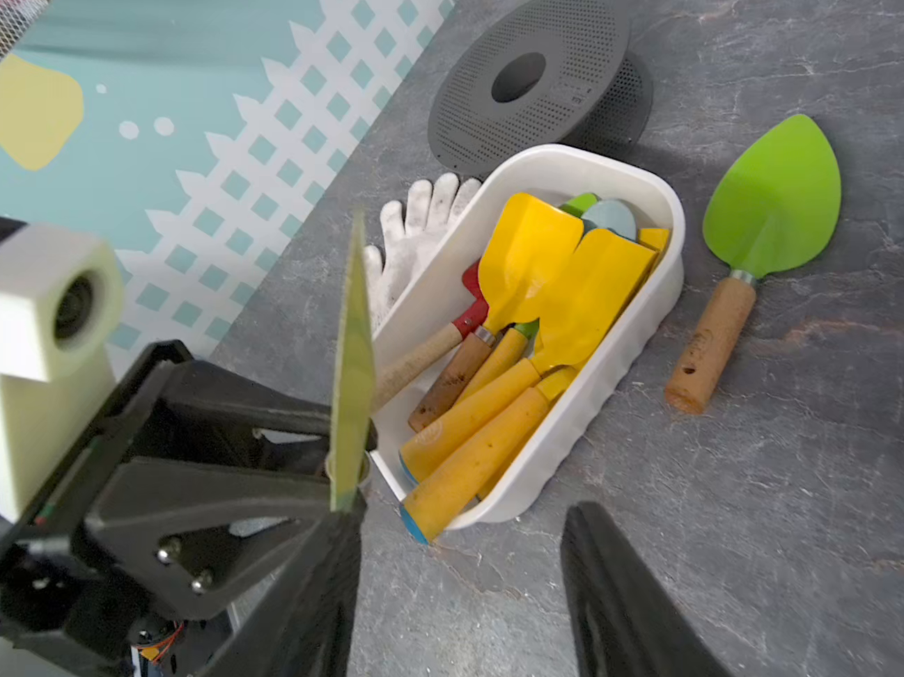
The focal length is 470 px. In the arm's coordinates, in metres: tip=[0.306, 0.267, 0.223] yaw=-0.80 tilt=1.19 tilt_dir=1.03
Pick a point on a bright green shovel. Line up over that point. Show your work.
Bright green shovel: at (770, 218)
Spot straight below the gripper: (690, 618)
Offset right in the image ≈ 0.106 m
Offset up in the image ≈ 0.195 m
Image right, in the arm's axes = (cos(yaw), sin(yaw)) = (cos(-0.80), sin(-0.80)) = (0.697, -0.717)
Image up, in the arm's axes = (-sin(yaw), cos(yaw)) = (0.717, 0.697)
Move = offset right · image right + offset up · image up = 0.106 · (0.697, -0.717) + 0.195 · (0.717, 0.697) = (0.214, 0.060) m
Goal = tip + move = (0.306, 0.267) + (0.214, 0.060) = (0.520, 0.327) m
Length of the move = √(0.214² + 0.060²) = 0.222 m
Lined up already (within 0.02 m)? 0.222 ≥ 0.02, so no
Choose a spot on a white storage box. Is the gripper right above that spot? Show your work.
White storage box: at (556, 172)
Spot straight below the gripper: (690, 618)
Offset right in the image ≈ -0.012 m
Offset up in the image ≈ 0.264 m
Image right, in the arm's axes = (cos(yaw), sin(yaw)) = (cos(-0.80), sin(-0.80)) = (0.697, -0.717)
Image up, in the arm's axes = (-sin(yaw), cos(yaw)) = (0.717, 0.697)
Move = offset right · image right + offset up · image up = -0.012 · (0.697, -0.717) + 0.264 · (0.717, 0.697) = (0.181, 0.193) m
Goal = tip + move = (0.306, 0.267) + (0.181, 0.193) = (0.487, 0.460) m
Length of the move = √(0.181² + 0.193²) = 0.265 m
Lined up (within 0.02 m)? 0.265 ≥ 0.02, so no
